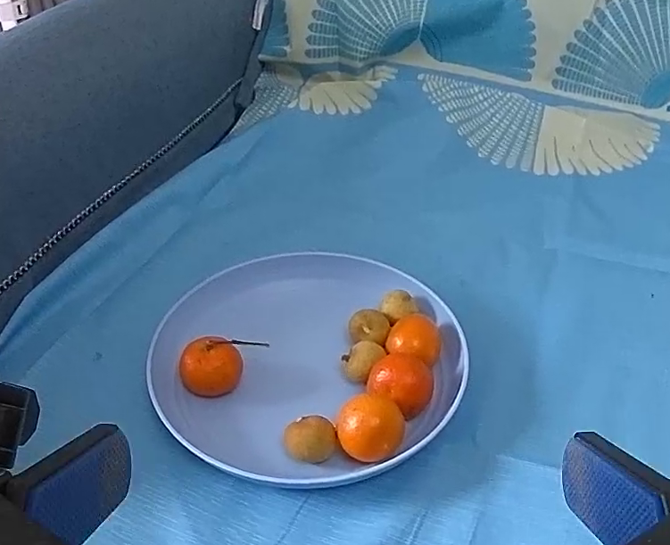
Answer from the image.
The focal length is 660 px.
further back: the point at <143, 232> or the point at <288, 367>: the point at <143, 232>
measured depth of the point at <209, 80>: 65.8 centimetres
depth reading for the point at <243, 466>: 35.7 centimetres
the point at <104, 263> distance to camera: 50.8 centimetres
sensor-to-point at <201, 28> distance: 64.4 centimetres
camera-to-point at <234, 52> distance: 69.4 centimetres
